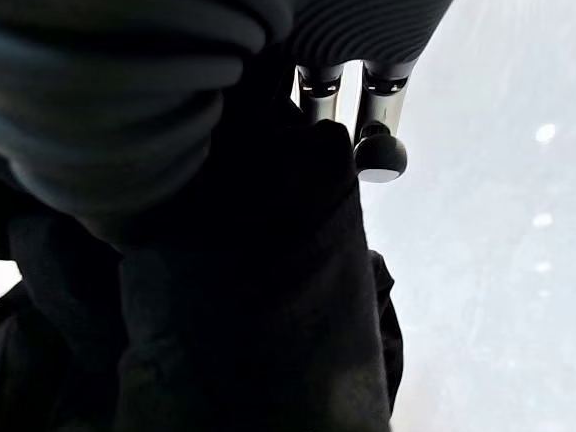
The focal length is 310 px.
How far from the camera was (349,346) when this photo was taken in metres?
0.08

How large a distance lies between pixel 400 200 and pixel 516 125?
0.635 ft

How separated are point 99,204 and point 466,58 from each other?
2.162 feet

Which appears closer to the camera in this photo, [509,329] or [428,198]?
[509,329]

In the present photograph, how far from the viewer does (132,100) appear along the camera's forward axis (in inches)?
2.07

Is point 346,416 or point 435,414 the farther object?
point 435,414

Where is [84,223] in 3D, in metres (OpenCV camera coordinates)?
(-0.048, 0.002, 0.074)

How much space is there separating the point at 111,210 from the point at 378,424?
84 mm

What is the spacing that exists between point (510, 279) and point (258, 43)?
1.624ft

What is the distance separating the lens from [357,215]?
100 millimetres

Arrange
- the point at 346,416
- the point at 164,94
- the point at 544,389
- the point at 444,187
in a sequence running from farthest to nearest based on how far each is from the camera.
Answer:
the point at 444,187 > the point at 544,389 > the point at 346,416 > the point at 164,94

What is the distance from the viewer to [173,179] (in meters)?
0.07

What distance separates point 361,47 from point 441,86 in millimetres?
573

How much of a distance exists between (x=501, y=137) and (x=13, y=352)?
59.3 cm

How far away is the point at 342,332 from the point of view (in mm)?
83

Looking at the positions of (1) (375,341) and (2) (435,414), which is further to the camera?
(2) (435,414)

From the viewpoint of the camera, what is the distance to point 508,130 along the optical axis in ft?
1.62

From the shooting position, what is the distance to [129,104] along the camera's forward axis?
5.3 cm

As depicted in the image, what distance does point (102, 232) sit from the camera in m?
0.08

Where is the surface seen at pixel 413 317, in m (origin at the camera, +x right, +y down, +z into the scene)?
(0.191, 0.155, 0.479)

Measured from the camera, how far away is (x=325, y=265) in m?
0.09

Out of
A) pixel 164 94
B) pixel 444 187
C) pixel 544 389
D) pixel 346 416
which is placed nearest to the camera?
pixel 164 94

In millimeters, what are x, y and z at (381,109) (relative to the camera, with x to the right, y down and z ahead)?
(36, -41, 126)
